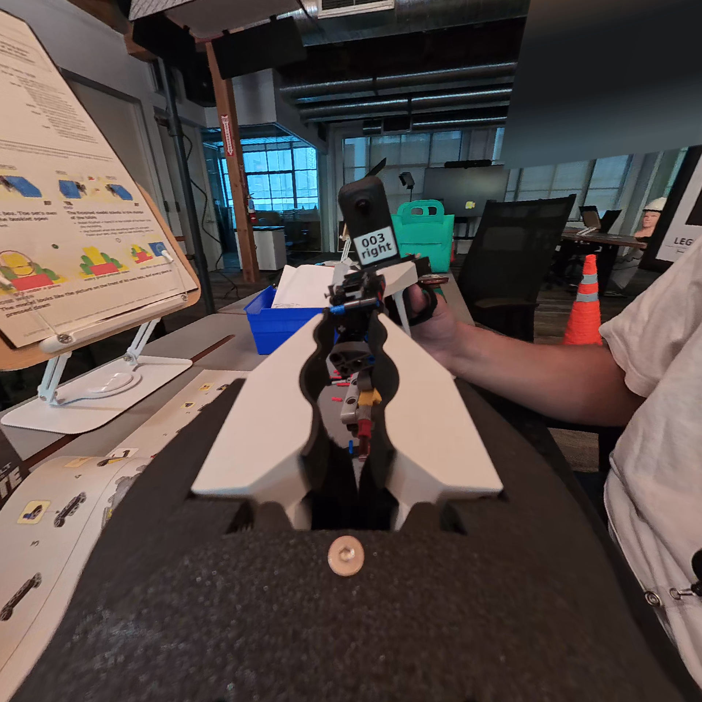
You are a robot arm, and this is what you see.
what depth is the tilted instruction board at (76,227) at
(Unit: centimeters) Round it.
approx. 41 cm

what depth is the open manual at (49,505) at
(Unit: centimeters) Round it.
approx. 25 cm

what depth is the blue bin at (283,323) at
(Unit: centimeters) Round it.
approx. 58 cm

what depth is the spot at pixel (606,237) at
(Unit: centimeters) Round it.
approx. 336 cm

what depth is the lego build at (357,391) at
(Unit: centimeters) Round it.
approx. 15 cm

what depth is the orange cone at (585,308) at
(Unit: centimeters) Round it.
approx. 188 cm

